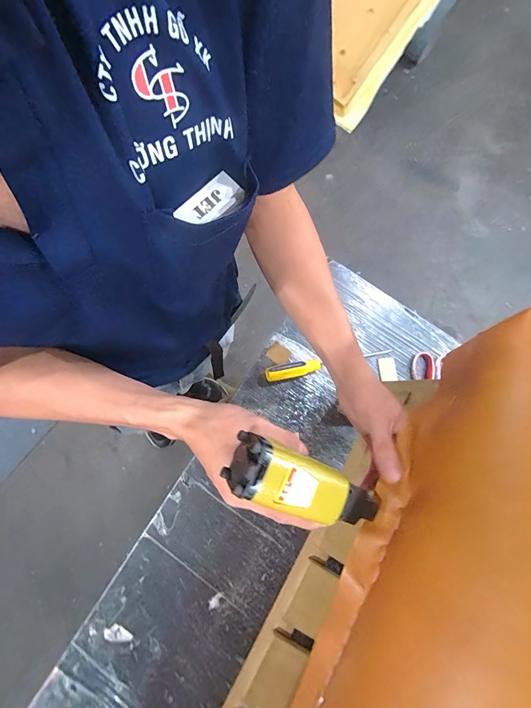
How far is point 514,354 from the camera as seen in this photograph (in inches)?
10.79

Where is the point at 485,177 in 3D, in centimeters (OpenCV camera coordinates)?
(127.8, -102.4, 183.8)

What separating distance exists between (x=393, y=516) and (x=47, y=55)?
0.374m

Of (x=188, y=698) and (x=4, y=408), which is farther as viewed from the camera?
(x=188, y=698)

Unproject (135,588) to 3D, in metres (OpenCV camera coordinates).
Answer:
(-0.227, 0.409, 0.553)

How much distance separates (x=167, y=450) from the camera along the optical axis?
127.0cm

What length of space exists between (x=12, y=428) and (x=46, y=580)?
1.907 feet

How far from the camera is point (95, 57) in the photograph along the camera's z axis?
0.458 ft

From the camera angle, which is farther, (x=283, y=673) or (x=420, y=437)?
(x=283, y=673)

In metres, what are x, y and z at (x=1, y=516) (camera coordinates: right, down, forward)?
(-1.015, 0.626, 1.221)

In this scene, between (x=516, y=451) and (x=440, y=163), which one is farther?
(x=440, y=163)

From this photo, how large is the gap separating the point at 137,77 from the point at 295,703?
447 millimetres

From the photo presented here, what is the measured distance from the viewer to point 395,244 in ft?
5.426

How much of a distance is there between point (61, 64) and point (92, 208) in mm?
62

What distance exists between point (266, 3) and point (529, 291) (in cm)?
205.0

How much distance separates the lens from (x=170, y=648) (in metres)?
0.541

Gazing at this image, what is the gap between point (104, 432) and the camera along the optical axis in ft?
4.270

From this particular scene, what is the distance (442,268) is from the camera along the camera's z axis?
1.679 metres

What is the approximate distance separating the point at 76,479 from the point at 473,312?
1.972 metres

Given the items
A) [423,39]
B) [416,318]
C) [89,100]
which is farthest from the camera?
[423,39]

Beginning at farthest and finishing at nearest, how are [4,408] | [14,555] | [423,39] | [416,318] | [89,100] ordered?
1. [423,39]
2. [14,555]
3. [416,318]
4. [4,408]
5. [89,100]

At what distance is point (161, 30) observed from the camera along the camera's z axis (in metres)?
0.149

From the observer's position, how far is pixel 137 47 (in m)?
0.150
